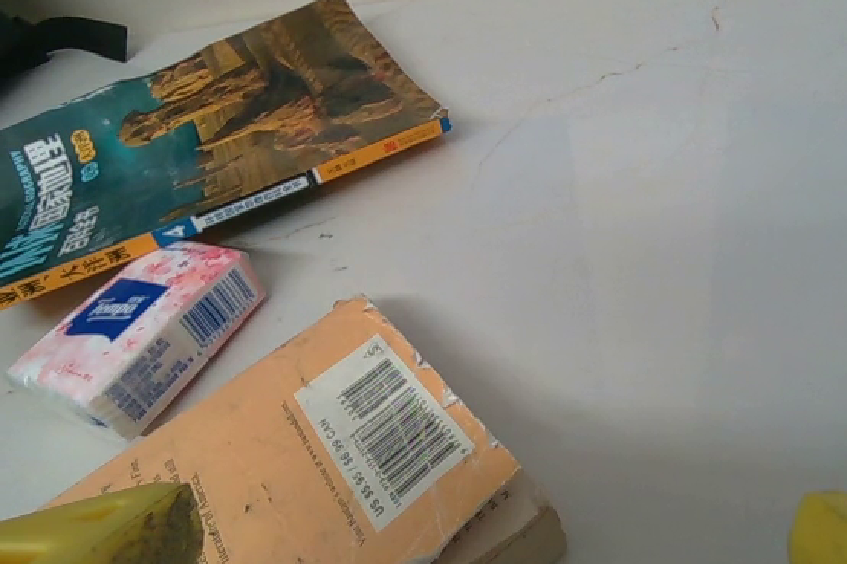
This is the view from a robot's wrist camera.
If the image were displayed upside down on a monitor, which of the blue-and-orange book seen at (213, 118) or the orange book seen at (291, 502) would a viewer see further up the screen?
The orange book.
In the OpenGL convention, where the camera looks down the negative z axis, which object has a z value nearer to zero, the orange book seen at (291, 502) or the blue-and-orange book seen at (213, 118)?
The orange book.
